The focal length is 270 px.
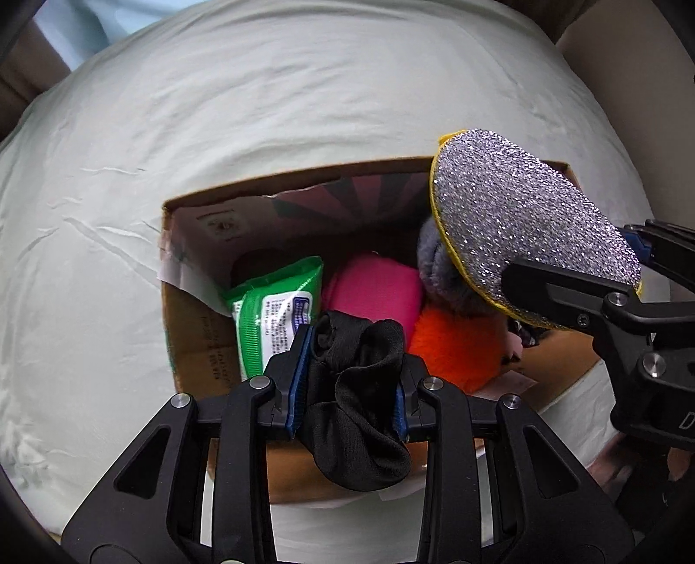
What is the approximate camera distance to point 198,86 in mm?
261

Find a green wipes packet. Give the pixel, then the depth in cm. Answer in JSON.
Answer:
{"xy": [274, 313], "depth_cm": 14.5}

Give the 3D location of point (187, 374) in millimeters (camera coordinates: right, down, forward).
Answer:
(-80, 51, 110)

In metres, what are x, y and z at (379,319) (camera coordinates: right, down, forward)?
(0.022, 0.031, 0.177)

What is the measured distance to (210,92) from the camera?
25.8cm

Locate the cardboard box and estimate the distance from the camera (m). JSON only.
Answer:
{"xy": [196, 347], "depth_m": 0.123}

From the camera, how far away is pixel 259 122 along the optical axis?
0.813 feet

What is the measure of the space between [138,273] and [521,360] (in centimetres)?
35.3

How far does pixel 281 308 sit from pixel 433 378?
0.094 metres

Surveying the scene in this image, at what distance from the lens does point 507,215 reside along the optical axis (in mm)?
95

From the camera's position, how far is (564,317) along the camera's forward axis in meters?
0.072

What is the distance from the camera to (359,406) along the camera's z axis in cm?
8.5

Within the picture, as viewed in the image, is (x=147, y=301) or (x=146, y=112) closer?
(x=147, y=301)

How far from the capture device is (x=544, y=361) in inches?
6.32

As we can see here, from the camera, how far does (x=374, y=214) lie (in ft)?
0.567

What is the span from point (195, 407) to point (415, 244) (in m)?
0.190

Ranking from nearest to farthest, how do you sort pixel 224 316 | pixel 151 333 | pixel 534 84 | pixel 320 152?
pixel 224 316 → pixel 151 333 → pixel 320 152 → pixel 534 84

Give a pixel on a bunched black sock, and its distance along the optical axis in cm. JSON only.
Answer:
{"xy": [354, 391], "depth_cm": 8.6}

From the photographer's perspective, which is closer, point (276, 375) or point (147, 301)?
point (276, 375)
